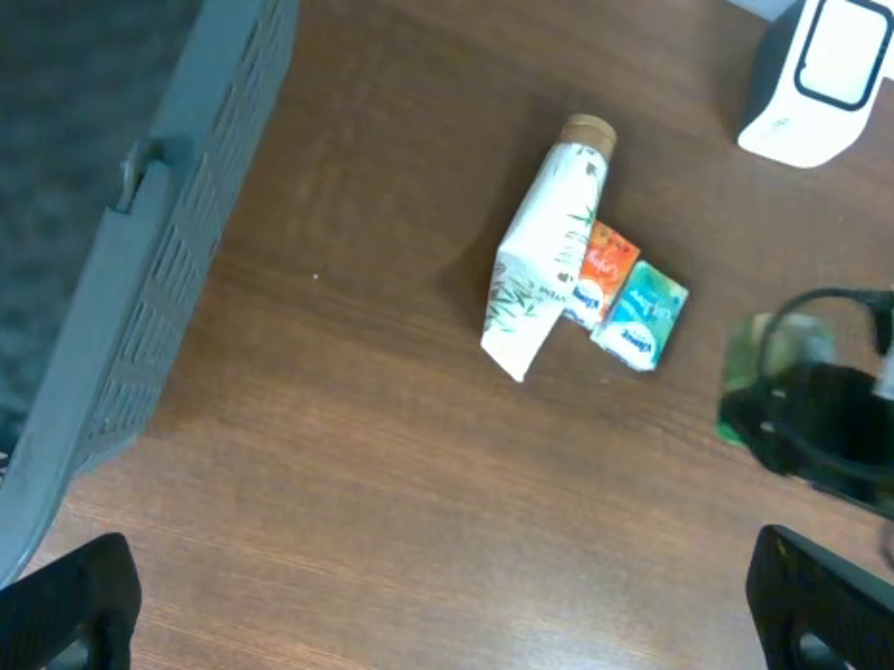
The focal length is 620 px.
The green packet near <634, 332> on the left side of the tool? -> no
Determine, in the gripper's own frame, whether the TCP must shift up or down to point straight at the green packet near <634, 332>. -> down
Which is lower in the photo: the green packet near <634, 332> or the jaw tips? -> the jaw tips
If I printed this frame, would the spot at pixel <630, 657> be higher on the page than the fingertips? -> no
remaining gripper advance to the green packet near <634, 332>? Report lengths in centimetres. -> 37.3
